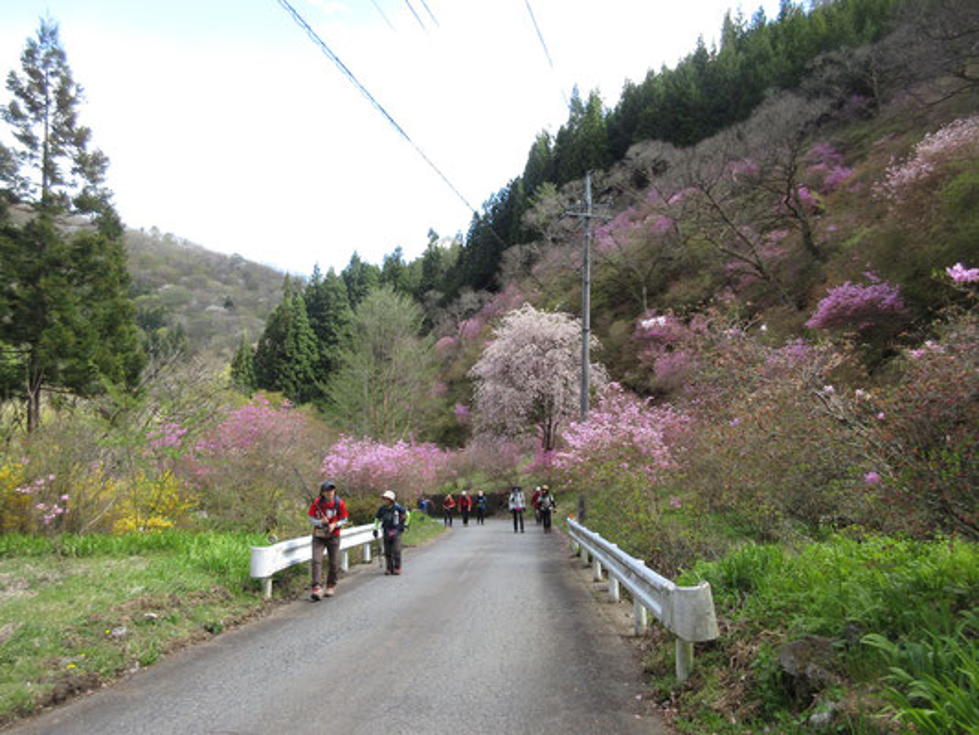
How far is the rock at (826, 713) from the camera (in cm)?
317.5
